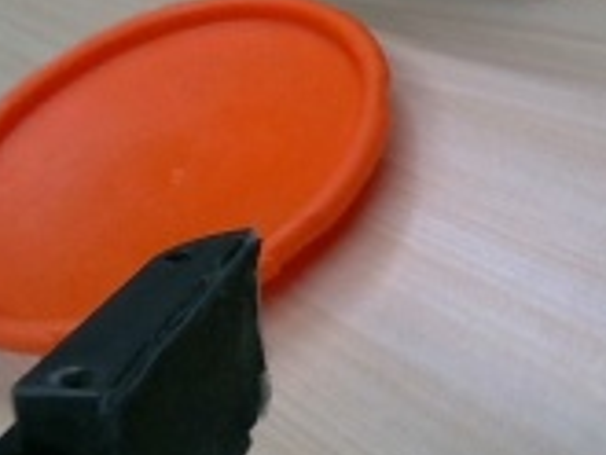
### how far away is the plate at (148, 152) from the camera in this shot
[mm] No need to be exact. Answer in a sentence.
The plate at (148, 152) sits about 280 mm away.

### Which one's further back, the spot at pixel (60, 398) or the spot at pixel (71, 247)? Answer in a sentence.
The spot at pixel (71, 247) sits farther back.

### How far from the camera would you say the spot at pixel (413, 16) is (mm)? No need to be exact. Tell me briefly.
Somewhere near 285 mm.

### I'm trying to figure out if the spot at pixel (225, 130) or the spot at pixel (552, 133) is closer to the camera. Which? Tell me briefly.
Looks like the spot at pixel (552, 133).

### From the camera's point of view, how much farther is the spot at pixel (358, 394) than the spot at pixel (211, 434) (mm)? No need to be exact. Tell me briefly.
About 107 mm.

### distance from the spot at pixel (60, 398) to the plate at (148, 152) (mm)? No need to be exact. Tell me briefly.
Close to 218 mm.

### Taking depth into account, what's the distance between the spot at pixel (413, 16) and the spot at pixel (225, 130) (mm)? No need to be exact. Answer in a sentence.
It comes to 78 mm.

